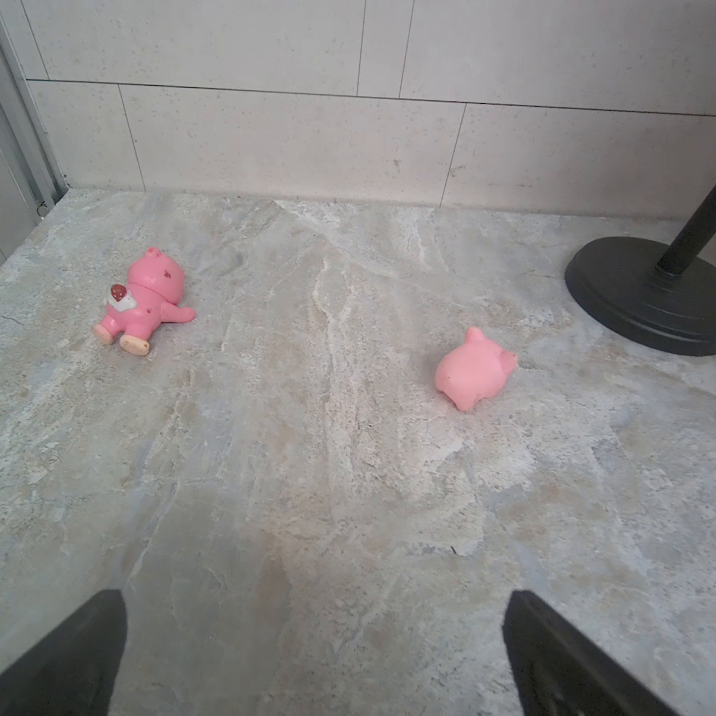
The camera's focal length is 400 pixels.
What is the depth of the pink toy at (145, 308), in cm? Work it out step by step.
Real span ≈ 6.3 cm
Opposite edges: (109, 345), (183, 271)
Span in pixels = √((183 - 109)² + (345 - 271)²) = 105 px
Distance = focal length · real span / span in pixels = 400 · 6.3 / 105 = 24.0 cm
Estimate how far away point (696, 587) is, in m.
0.17
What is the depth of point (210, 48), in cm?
34.0
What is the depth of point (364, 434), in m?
0.21
